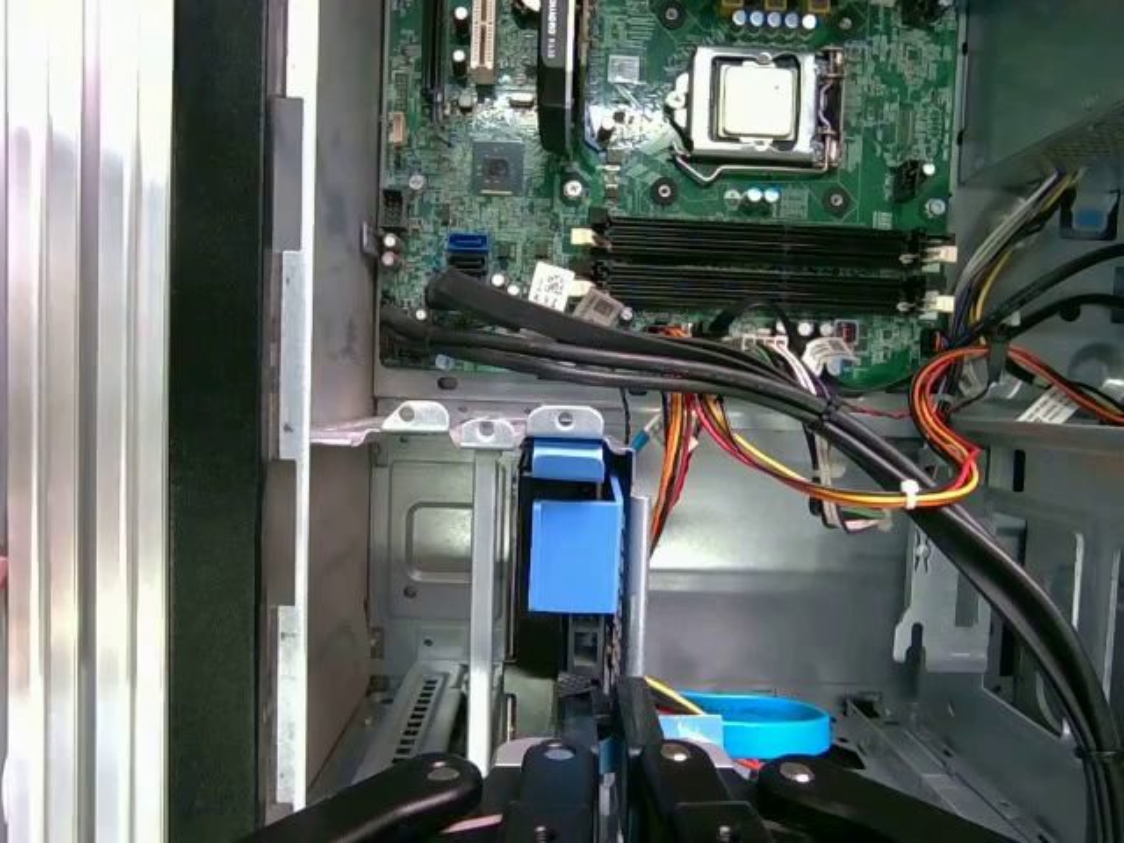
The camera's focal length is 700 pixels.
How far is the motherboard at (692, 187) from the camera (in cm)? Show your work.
Real size ≈ 24.2 cm
Edge pixels: (383, 180), (946, 194)
Apparent size = √((946 − 383)² + (194 − 180)²) = 563 px
Depth = focal length × real size ÷ apparent size = 700 × 24.2 ÷ 563 = 30.1 cm
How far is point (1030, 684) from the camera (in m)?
0.303
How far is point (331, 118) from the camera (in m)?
0.230
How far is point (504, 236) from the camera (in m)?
0.293
